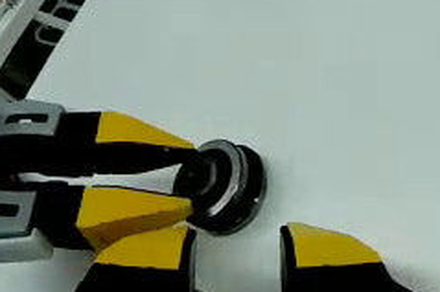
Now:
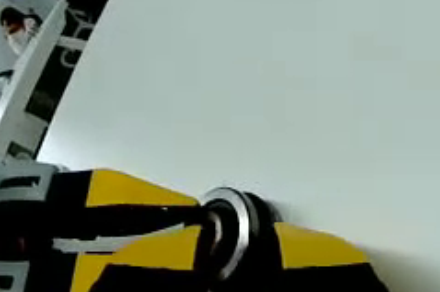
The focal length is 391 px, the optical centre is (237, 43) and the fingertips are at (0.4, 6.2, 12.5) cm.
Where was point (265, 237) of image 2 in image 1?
[254, 184]
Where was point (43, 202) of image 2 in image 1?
[52, 137]
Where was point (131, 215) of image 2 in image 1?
[137, 153]
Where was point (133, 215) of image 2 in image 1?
[139, 153]
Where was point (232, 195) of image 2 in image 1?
[228, 147]
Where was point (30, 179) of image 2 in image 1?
[37, 115]
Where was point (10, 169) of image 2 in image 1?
[15, 107]
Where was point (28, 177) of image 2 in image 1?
[35, 114]
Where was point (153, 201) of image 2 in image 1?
[157, 141]
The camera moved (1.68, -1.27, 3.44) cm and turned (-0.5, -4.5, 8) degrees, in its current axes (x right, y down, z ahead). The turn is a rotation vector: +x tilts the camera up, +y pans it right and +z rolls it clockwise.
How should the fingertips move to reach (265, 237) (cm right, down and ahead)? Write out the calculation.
Match in image 1: (254, 184)
Lens distortion: too large to triangulate
Depth by eye ≈ 12.4 cm
Right of the camera ≈ 1.0 cm
Down from the camera ≈ 6.8 cm
Offset = (right, down, depth) - fingertips = (1.0, 6.8, 12.4) - (0.4, 6.2, 12.5) = (0.6, 0.6, -0.1) cm
Is that point where the fingertips would close? yes
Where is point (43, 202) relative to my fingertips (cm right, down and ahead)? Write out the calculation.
Match in image 1: (52, 137)
Lens distortion: too large to triangulate
Depth by eye ≈ 14.3 cm
Right of the camera ≈ -8.3 cm
Down from the camera ≈ 6.9 cm
Offset = (right, down, depth) - fingertips = (-8.3, 6.9, 14.3) - (0.4, 6.2, 12.5) = (-8.7, 0.7, 1.8) cm
Is that point where the fingertips would close? no
